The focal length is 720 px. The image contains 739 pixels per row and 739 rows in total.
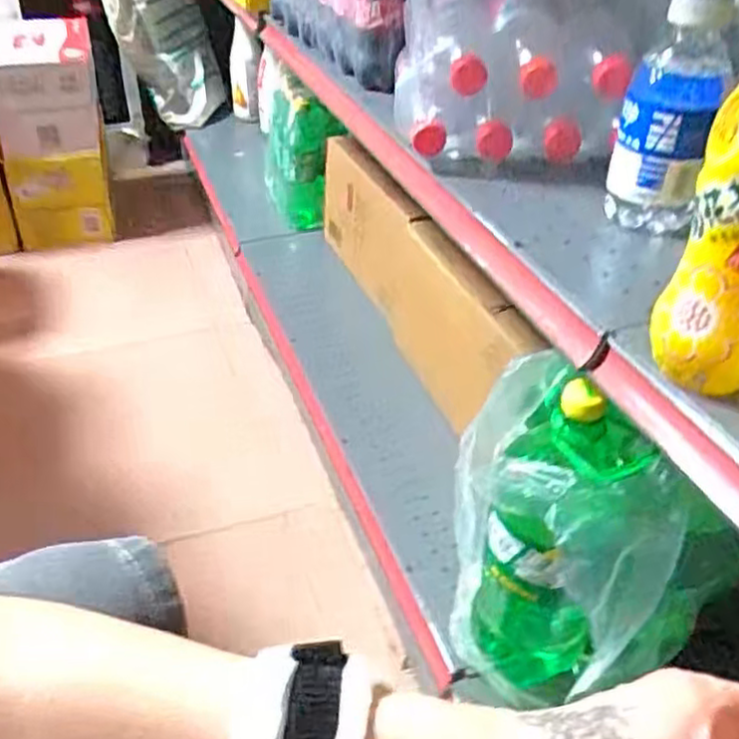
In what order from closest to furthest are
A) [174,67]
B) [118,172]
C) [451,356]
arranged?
[451,356], [174,67], [118,172]

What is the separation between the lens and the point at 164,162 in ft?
6.376

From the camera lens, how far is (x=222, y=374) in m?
1.504

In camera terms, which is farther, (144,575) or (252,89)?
(252,89)

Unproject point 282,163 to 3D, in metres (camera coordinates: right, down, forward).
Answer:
(-0.172, -0.405, 1.403)

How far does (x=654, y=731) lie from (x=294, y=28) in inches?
40.24

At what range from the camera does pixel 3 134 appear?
1.514 metres

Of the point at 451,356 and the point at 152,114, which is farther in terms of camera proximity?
the point at 152,114

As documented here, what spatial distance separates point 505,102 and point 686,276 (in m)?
0.350

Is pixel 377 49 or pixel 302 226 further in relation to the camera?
pixel 302 226

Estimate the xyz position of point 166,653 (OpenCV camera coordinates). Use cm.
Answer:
(-8.0, 11.1, 28.3)

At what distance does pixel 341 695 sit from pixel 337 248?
119.6 centimetres

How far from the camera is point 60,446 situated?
140.1 cm

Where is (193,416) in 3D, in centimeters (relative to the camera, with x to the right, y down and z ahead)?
(-36.0, 9.6, 146.4)

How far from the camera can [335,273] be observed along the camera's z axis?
1478 millimetres

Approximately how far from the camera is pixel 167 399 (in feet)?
4.856

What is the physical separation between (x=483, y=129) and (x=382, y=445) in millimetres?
1034

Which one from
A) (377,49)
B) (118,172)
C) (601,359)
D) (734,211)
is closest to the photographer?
(734,211)

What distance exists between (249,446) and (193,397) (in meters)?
0.192

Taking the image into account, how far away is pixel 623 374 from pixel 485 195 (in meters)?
0.261

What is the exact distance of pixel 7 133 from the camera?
1.511 metres

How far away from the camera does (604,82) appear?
2.091 ft

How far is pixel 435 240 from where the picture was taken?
1.051 m
